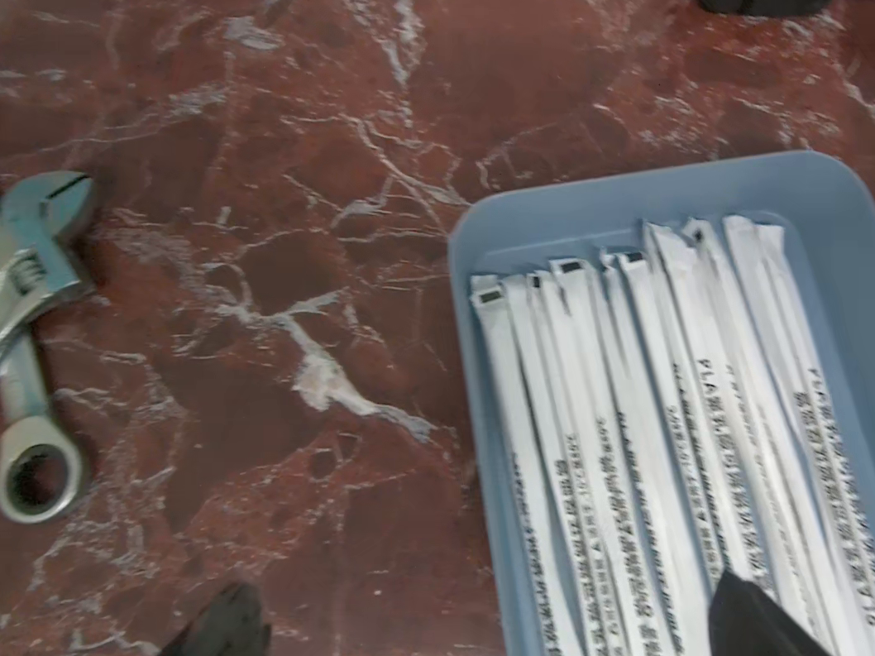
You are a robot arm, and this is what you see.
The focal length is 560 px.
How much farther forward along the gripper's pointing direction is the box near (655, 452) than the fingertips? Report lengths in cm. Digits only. 12.1
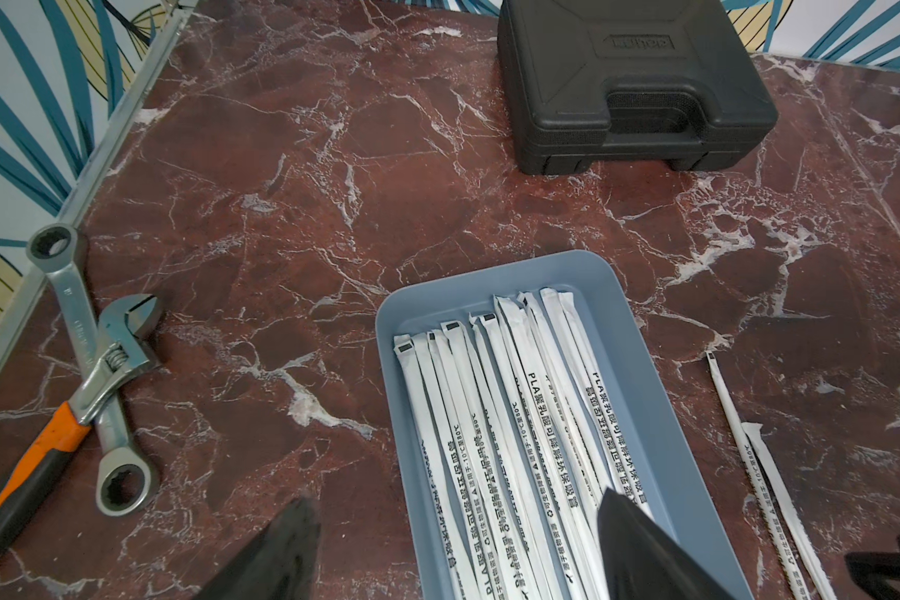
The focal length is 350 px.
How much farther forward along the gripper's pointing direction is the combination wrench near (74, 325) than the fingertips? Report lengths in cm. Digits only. 16.9
